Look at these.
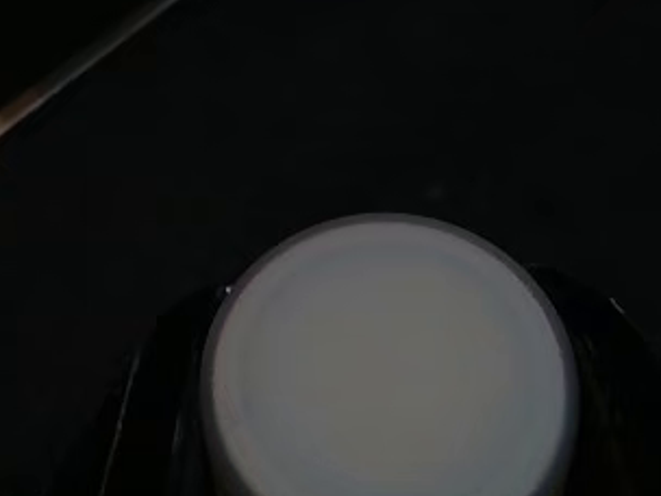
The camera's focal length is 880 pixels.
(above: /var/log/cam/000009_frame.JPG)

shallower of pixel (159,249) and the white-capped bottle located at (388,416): white-capped bottle located at (388,416)
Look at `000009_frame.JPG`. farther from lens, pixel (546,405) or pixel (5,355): pixel (5,355)
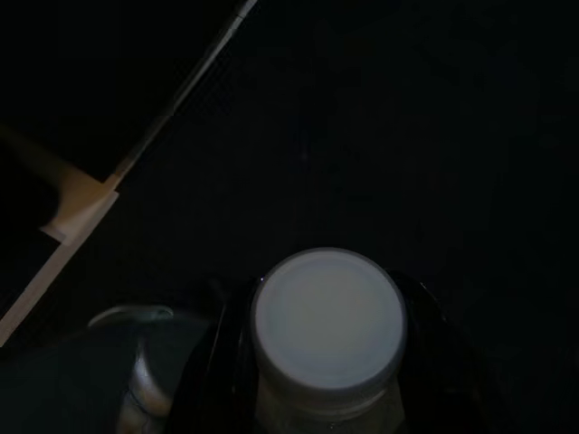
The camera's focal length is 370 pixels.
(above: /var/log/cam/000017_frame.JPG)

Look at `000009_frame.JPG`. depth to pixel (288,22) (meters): 0.71
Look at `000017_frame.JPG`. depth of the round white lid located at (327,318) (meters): 0.08
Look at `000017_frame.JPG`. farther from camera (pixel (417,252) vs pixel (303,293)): pixel (417,252)
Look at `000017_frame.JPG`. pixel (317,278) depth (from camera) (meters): 0.08
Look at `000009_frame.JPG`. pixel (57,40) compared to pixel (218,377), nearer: pixel (218,377)
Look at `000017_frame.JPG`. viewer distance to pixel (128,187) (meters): 0.67
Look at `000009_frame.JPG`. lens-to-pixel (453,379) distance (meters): 0.08
